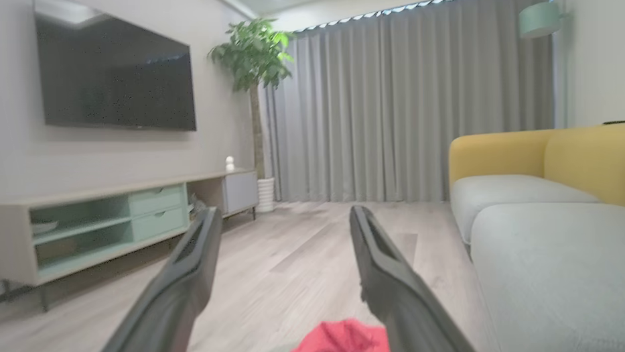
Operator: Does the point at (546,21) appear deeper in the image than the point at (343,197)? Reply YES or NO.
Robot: NO
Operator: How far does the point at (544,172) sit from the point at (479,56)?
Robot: 150 cm
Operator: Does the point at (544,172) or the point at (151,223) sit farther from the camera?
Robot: The point at (544,172)
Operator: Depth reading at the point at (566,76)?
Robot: 296 cm
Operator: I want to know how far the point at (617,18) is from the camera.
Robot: 210 cm
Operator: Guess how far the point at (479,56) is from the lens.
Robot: 340 cm
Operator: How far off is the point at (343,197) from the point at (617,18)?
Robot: 263 cm
